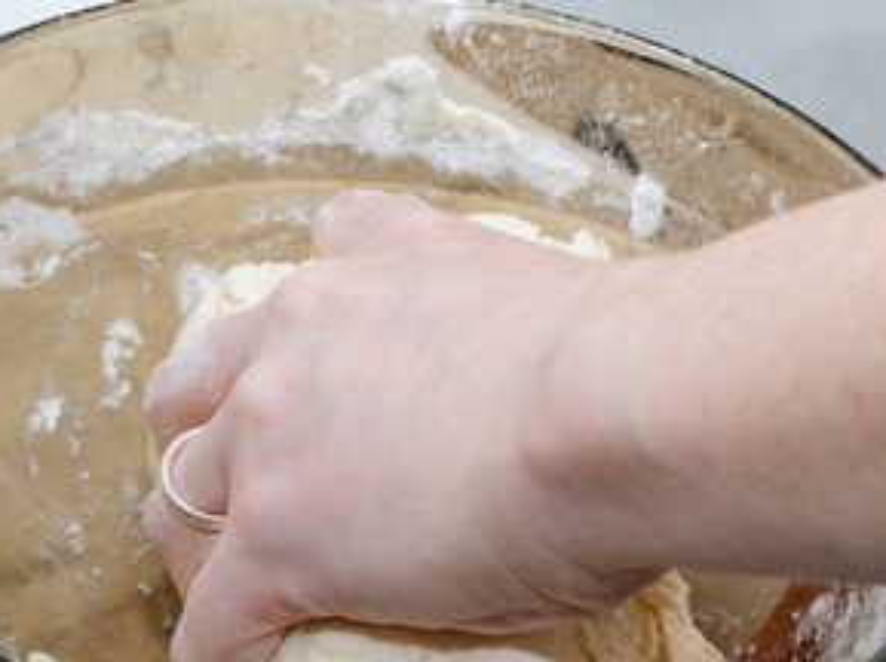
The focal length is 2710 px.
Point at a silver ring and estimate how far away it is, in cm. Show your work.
Pixel: (176, 494)
Opposite edges: (170, 442), (203, 531)
Span in pixels = √((203 - 170)² + (531 - 442)²) = 95 px
Real span ≈ 2.0 cm
Distance = focal length · real span / span in pixels = 2710 · 2.0 / 95 = 57.1 cm
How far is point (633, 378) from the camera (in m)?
0.446
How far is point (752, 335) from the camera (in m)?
0.433
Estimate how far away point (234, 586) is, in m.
0.546
